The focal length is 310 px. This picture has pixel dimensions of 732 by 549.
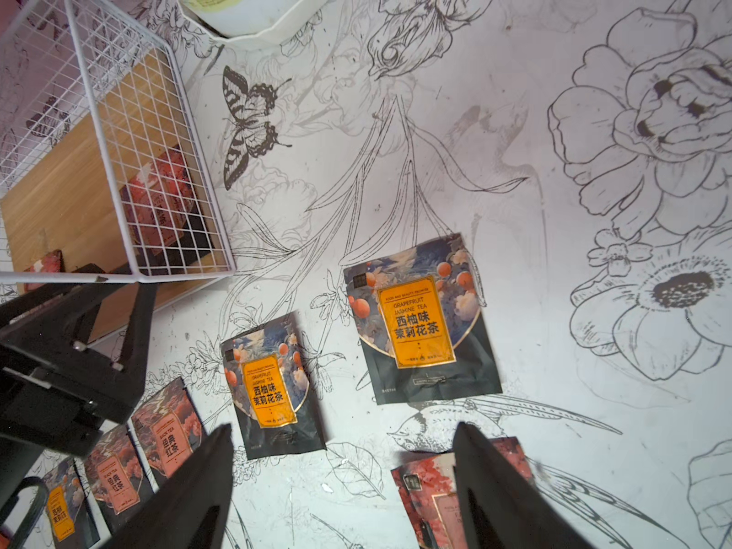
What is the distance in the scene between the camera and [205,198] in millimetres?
237

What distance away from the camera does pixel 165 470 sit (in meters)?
0.275

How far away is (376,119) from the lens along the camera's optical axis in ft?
0.675

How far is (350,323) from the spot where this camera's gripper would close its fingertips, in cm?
12.3

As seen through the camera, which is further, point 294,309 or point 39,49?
point 39,49

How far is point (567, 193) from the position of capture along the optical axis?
0.176 m

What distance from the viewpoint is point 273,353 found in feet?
0.754

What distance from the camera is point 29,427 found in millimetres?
132

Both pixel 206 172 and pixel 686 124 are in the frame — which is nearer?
pixel 686 124

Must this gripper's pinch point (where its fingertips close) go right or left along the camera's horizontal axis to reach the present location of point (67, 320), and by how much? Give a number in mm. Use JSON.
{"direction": "left", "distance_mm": 139}

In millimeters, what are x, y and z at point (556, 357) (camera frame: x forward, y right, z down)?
(181, 105, 43)

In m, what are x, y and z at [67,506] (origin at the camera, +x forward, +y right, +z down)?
(0.319, -0.330, 0.238)

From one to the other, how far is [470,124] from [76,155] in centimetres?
36.9

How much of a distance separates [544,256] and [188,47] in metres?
0.313

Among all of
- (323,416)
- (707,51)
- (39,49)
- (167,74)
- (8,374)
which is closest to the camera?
(8,374)

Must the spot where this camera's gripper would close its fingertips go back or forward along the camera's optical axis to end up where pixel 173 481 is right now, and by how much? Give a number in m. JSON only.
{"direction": "back", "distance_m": 0.026}

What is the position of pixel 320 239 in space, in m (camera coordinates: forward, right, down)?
(0.221, -0.034, -0.024)

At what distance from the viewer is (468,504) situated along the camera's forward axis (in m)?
0.091

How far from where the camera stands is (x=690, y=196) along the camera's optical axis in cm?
16.2

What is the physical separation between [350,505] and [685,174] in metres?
0.266

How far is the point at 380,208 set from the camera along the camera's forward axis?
20.8cm

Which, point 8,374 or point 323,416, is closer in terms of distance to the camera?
point 8,374

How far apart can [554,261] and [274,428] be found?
0.218m

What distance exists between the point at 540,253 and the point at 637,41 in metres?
0.107

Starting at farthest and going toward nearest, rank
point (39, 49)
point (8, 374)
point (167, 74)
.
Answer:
point (39, 49)
point (167, 74)
point (8, 374)

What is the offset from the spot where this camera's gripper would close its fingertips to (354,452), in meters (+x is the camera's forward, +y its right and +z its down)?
(0.124, -0.002, 0.068)

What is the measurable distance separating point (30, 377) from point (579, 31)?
31.5cm
